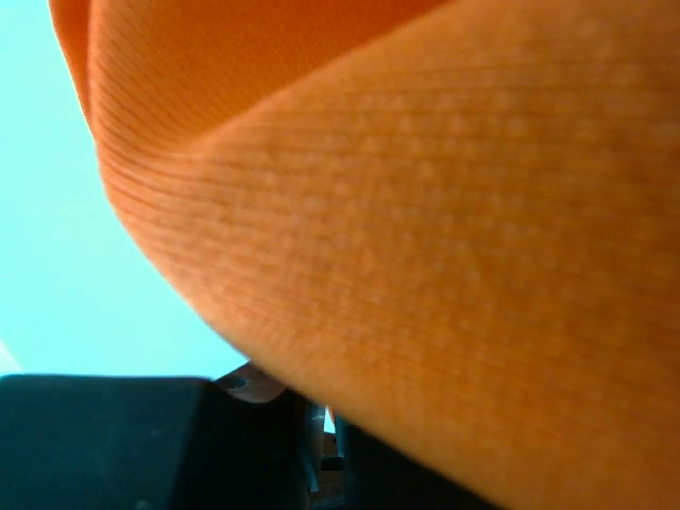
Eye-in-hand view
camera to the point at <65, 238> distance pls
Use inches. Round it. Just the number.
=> 26
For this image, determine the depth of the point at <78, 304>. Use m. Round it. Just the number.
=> 0.68
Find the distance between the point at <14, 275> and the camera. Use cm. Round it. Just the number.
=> 64
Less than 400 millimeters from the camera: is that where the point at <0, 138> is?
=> nope
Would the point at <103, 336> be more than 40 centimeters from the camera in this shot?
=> yep
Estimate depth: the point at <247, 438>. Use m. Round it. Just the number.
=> 0.05
